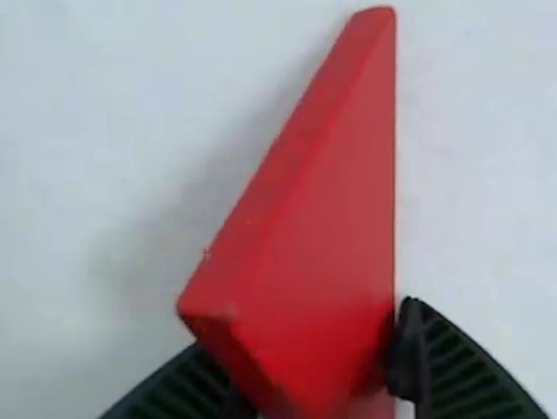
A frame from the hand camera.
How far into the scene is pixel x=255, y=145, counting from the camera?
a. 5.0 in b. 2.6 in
a
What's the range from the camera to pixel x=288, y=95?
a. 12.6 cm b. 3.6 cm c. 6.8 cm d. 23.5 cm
a
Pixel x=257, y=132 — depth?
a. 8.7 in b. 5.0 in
b
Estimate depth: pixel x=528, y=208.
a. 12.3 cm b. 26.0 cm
a
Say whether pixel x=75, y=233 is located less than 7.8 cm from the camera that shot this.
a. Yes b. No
b
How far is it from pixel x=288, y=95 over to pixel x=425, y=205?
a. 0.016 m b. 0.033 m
b
